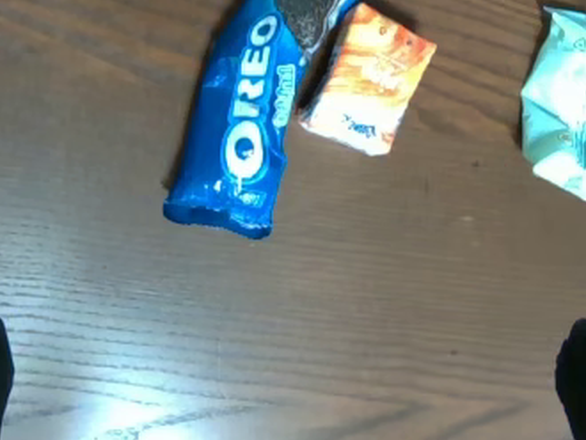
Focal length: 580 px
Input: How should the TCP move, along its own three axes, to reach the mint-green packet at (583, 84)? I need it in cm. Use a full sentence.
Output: In the end effector's own frame, reaching the mint-green packet at (583, 84) takes a move of 18.9 cm to the right, 5.1 cm down and 27.1 cm forward.
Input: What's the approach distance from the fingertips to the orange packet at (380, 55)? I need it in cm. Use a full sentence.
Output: The gripper's remaining advance to be level with the orange packet at (380, 55) is 23.4 cm.
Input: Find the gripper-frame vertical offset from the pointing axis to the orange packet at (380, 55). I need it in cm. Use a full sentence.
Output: The up/down offset of the orange packet at (380, 55) from the tool axis, in the end effector's frame, is 2.2 cm down.
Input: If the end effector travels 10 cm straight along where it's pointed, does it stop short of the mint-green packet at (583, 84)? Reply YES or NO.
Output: YES
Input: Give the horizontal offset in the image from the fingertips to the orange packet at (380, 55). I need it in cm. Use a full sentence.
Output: Compared with the fingertips, the orange packet at (380, 55) sits off to the side by 5.4 cm to the right.
